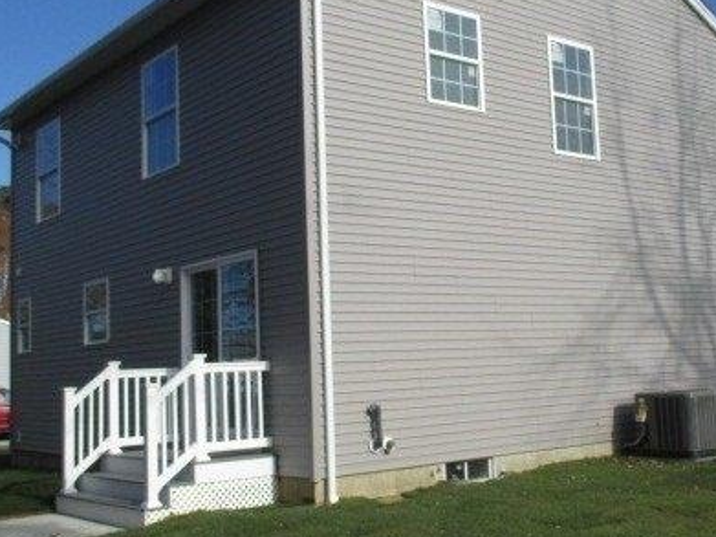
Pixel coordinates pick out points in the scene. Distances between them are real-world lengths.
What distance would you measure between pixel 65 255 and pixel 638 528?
10.4 m

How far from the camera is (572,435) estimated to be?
445 inches

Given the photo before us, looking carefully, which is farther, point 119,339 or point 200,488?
point 119,339

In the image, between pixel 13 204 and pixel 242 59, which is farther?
pixel 13 204

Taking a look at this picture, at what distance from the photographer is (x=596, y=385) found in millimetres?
11667

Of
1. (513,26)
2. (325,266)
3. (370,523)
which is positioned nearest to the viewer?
(370,523)

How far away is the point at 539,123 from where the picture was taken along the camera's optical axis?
38.1 feet

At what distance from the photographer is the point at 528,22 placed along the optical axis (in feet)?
38.5

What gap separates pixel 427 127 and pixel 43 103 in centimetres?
770

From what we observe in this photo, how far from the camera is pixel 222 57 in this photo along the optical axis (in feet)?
36.5

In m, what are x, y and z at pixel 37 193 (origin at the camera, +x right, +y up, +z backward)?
(-5.02, 1.19, -16.17)

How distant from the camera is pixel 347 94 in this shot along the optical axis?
9.86m

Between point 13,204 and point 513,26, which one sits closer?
point 513,26

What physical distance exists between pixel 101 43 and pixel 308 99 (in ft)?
15.0

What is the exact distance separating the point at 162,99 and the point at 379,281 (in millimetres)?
4382

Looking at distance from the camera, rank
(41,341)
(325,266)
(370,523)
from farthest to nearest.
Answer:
(41,341)
(325,266)
(370,523)

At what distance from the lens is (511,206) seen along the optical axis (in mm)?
11143

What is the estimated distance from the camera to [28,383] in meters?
16.2

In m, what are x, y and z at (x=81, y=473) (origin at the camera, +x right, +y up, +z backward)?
(-2.84, -2.12, -10.63)

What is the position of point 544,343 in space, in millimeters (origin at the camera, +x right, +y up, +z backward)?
(2105, -846, -11186)

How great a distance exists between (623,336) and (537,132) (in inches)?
107

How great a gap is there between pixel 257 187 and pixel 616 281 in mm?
4657

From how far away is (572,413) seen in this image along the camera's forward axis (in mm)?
11345
